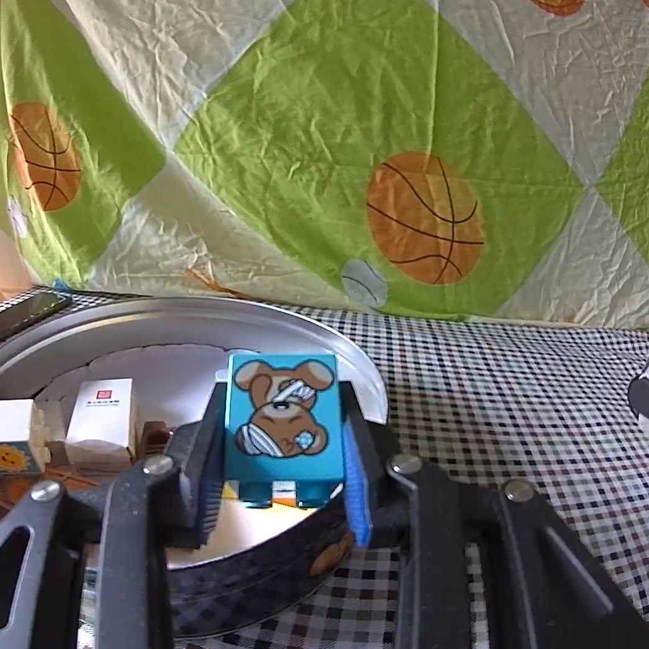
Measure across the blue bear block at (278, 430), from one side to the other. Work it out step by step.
Physical size ≈ 3.1 cm
Edges: (226, 430), (341, 430)
Size in the image = 341 − 226 = 115 px
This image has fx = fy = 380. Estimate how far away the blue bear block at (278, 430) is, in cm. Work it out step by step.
Distance = focal length × physical size / size in the image = 380 × 3.1 / 115 = 10.2 cm
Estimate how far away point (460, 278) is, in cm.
44.0
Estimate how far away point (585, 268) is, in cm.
40.5
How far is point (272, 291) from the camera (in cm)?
49.4
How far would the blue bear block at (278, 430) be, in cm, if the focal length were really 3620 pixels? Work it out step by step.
Distance = focal length × physical size / size in the image = 3620 × 3.1 / 115 = 97.6 cm
